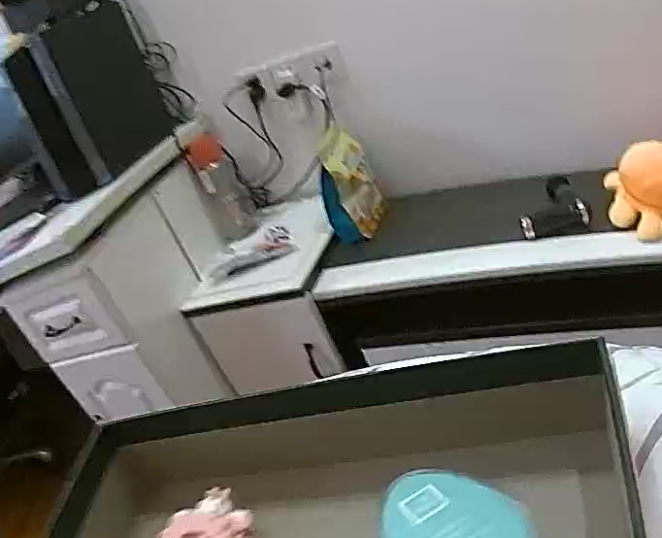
<question>Give the 3D distance separating the point at [527, 53] and the point at [273, 168]. I need it in feet. A rough figure will do. Leave out the unit.</question>
<answer>2</answer>
<question>What depth would a depth sensor at the camera report for the point at [527, 53], in feet? A rough figure will do. Leave out the unit.</question>
<answer>4</answer>
<question>distance from camera to the point at [344, 15], in feet? A rough figure will do. Leave out the unit.</question>
<answer>4</answer>
